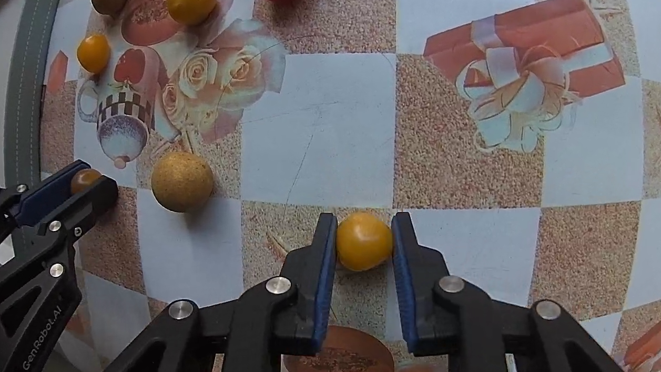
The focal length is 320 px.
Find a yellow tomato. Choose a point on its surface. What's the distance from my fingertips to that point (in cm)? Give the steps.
Where the fingertips would meet: pixel (364, 231), depth ≈ 12.9 cm
Yellow tomato: pixel (364, 241), depth ≈ 11.0 cm
Forward = object depth - fingertip depth = 11.0 - 12.9 = -1.9 cm
Right of the fingertips ≈ 0.0 cm
Down from the fingertips ≈ -0.2 cm
Total distance = sqrt(forward^2 + right^2 + down^2) = sqrt((-1.9)^2 + 0.0^2 + (-0.2)^2) = 1.9 cm
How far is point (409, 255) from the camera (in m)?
0.090
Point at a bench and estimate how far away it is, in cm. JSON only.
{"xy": [476, 152], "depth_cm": 13.0}
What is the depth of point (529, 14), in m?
0.129
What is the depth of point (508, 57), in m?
0.129
